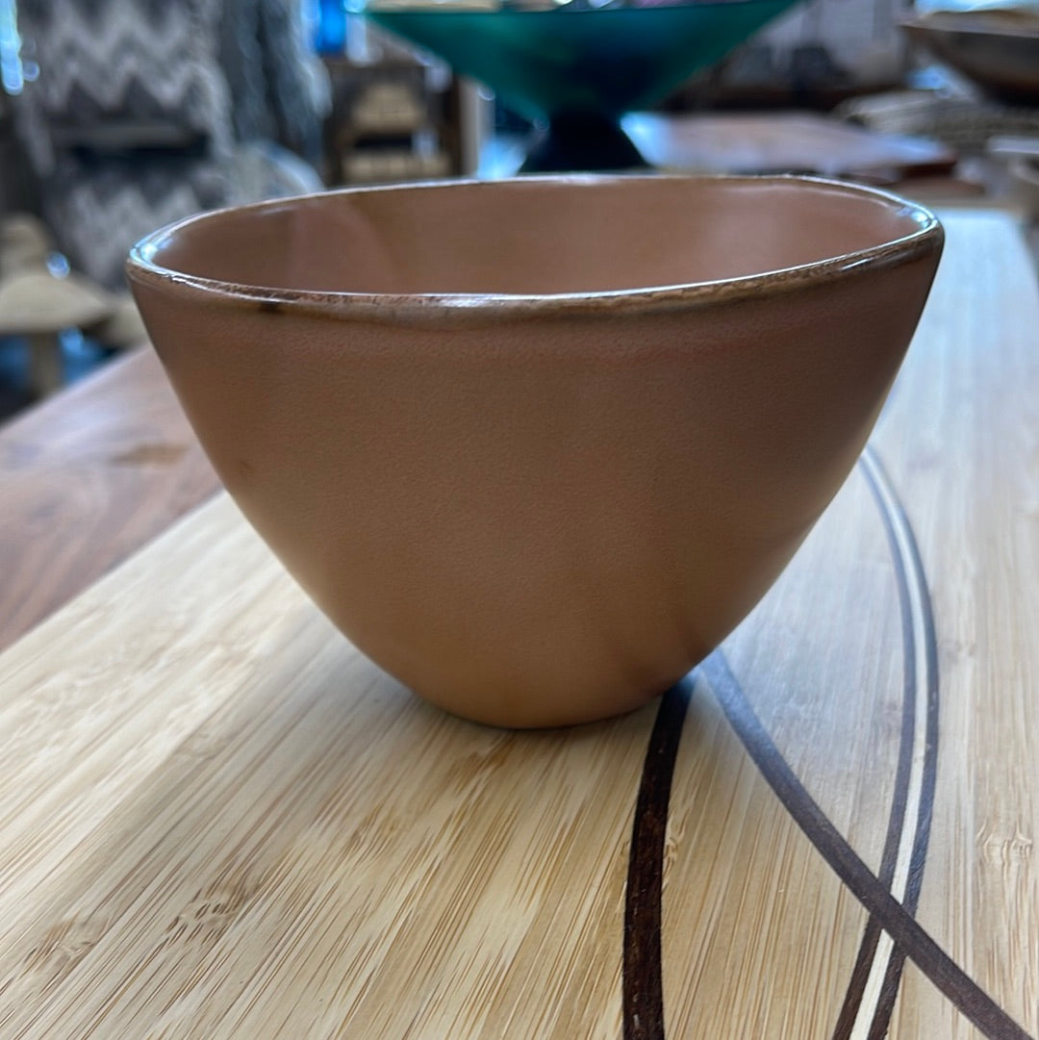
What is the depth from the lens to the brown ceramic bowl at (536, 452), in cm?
25.5
